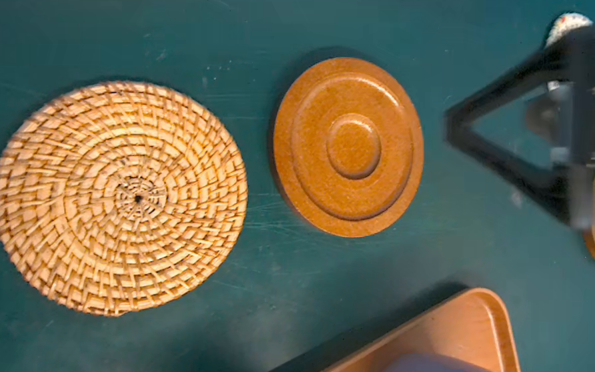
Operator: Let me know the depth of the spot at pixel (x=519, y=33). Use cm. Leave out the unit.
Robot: 35.9
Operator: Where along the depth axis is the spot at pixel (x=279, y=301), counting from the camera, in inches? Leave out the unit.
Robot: 11.1
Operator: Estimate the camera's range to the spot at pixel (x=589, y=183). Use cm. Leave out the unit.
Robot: 13.1
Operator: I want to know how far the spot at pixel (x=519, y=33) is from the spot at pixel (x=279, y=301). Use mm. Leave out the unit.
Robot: 289
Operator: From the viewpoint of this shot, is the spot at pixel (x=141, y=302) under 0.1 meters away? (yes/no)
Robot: no
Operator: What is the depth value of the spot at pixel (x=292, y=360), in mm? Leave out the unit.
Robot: 285
